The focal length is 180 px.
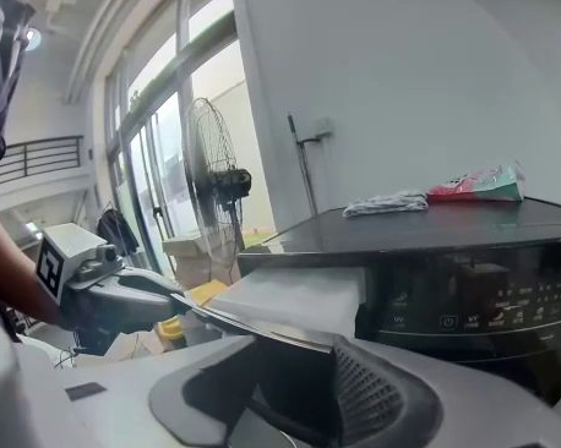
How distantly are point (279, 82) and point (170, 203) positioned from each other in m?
1.90

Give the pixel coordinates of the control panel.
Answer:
[474, 289]

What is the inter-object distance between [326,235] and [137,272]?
0.933 ft

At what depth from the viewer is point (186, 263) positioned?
4.465 ft

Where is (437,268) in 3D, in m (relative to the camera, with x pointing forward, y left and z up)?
(0.138, -0.151, -0.040)

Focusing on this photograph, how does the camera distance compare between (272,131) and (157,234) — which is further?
(157,234)

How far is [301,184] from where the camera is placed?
1000mm

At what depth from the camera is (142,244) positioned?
2758mm

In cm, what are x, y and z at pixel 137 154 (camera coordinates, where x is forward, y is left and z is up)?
(234.2, 210.2, 105.8)

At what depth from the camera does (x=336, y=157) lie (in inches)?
35.52

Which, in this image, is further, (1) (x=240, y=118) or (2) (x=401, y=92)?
(1) (x=240, y=118)

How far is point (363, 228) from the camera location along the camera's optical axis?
0.941 ft

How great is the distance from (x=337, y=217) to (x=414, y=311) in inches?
13.07

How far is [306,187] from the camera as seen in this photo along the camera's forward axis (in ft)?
3.12

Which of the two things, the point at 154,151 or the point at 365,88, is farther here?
the point at 154,151

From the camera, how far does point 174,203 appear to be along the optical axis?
6.979ft

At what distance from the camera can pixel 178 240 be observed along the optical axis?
1325mm

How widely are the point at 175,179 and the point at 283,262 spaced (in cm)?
223.8
